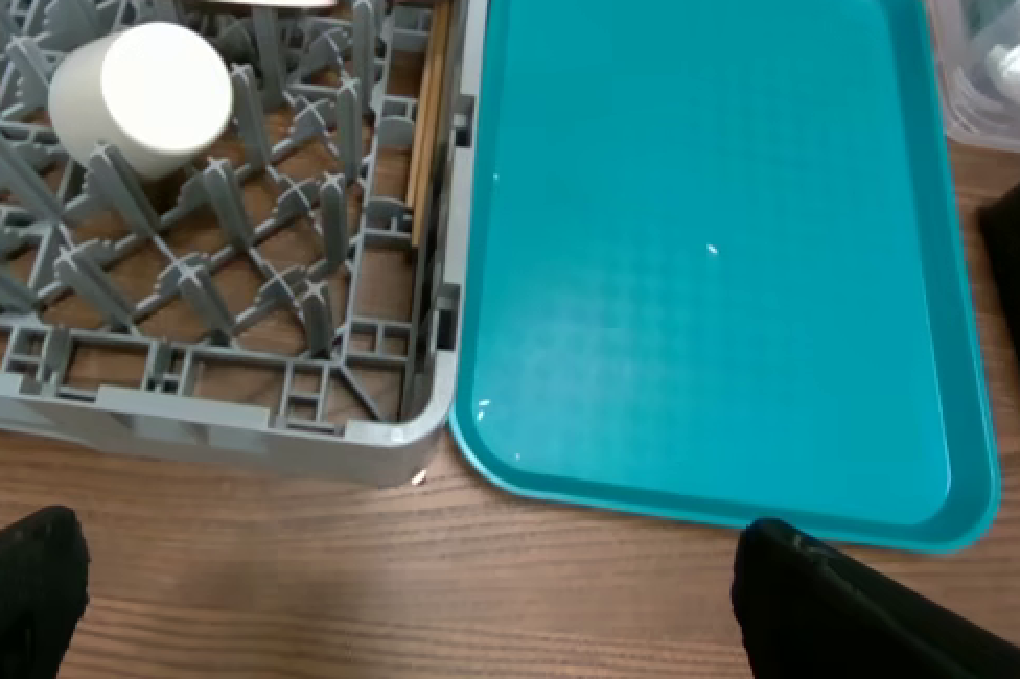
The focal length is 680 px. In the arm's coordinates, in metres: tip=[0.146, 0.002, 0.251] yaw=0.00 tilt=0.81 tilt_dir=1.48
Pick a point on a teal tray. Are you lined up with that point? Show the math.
Teal tray: pixel (720, 377)
Going straight down, the gripper lands at: (360, 550)
Error right in the picture ≈ 0.199 m
Error up in the picture ≈ 0.093 m
Picture right, in the arm's axes = (cos(yaw), sin(yaw)) = (cos(0.00), sin(0.00)) = (1.000, 0.000)
Picture up, in the arm's axes = (-sin(yaw), cos(yaw)) = (0.000, 1.000)
Move = error right * picture right + error up * picture up = 0.199 * (1.000, 0.000) + 0.093 * (0.000, 1.000) = (0.199, 0.093) m
Goal = tip + move = (0.146, 0.002) + (0.199, 0.093) = (0.345, 0.095) m
Distance to move = sqrt(0.199^2 + 0.093^2) = 0.220 m
Lined up (within 0.02 m)? 0.220 >= 0.02, so no
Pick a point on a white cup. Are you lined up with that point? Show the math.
White cup: pixel (141, 86)
Going straight down, the gripper lands at: (360, 550)
Error right in the picture ≈ -0.102 m
Error up in the picture ≈ 0.184 m
Picture right, in the arm's axes = (cos(yaw), sin(yaw)) = (cos(0.00), sin(0.00)) = (1.000, 0.000)
Picture up, in the arm's axes = (-sin(yaw), cos(yaw)) = (0.000, 1.000)
Move = error right * picture right + error up * picture up = -0.102 * (1.000, 0.000) + 0.184 * (0.000, 1.000) = (-0.102, 0.184) m
Goal = tip + move = (0.146, 0.002) + (-0.102, 0.184) = (0.044, 0.186) m
Distance to move = sqrt((-0.102)^2 + 0.184^2) = 0.210 m
Lined up (within 0.02 m)? 0.210 >= 0.02, so no
